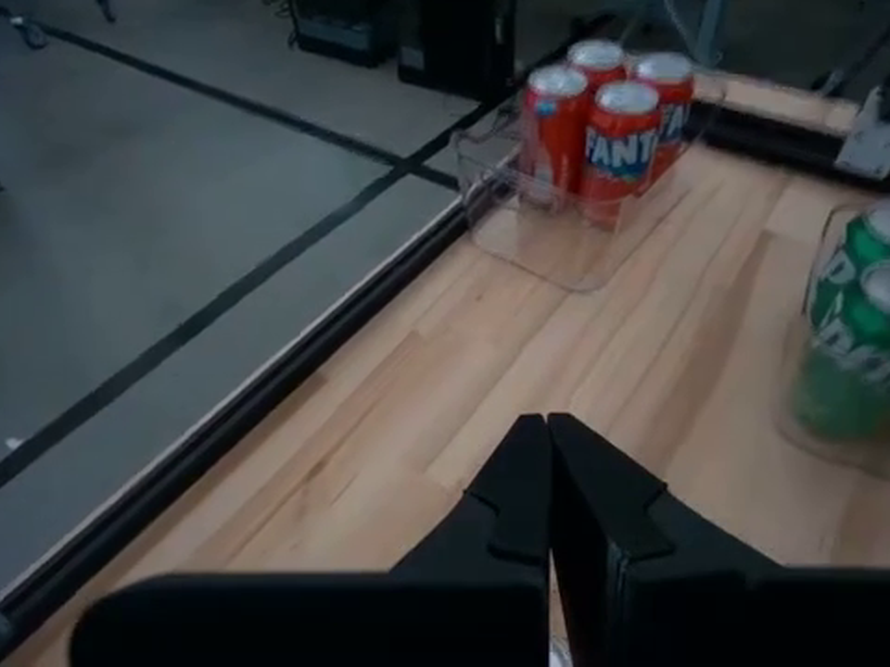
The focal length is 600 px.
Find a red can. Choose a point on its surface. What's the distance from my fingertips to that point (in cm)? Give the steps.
Where the fingertips would meet: pixel (538, 444), depth ~ 11.0 cm
Red can: pixel (661, 71), depth ~ 56.5 cm
Ahead = object depth - fingertip depth = 56.5 - 11.0 = 45.5 cm
Right of the fingertips ~ 15.8 cm
Down from the fingertips ~ -27.3 cm
Straight-line distance = sqrt(ahead**2 + right**2 + down**2) = sqrt(45.5**2 + 15.8**2 + (-27.3)**2) = 55.4 cm
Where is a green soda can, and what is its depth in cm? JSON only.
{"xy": [889, 327], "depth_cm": 35.3}
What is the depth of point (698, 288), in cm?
55.1
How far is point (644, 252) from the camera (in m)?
0.587
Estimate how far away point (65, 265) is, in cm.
194.4
